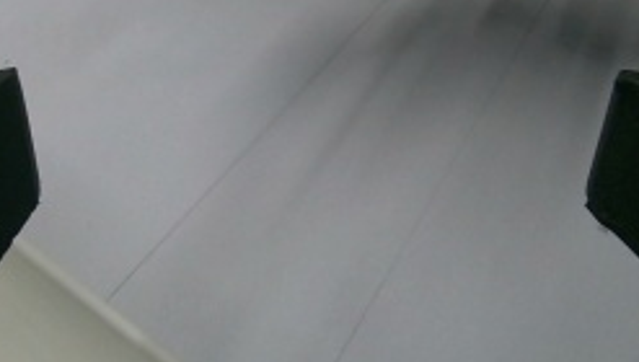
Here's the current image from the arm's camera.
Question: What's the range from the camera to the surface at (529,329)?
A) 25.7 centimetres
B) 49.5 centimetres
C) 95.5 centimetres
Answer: A)

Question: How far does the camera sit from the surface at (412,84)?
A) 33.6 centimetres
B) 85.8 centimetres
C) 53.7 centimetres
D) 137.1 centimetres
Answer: A)

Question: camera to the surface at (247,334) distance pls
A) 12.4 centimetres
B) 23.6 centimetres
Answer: B)

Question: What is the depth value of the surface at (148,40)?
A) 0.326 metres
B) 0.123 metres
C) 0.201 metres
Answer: A)

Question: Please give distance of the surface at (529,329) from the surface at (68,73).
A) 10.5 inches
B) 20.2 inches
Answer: A)

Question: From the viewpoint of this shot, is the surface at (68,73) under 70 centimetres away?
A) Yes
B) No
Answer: A)

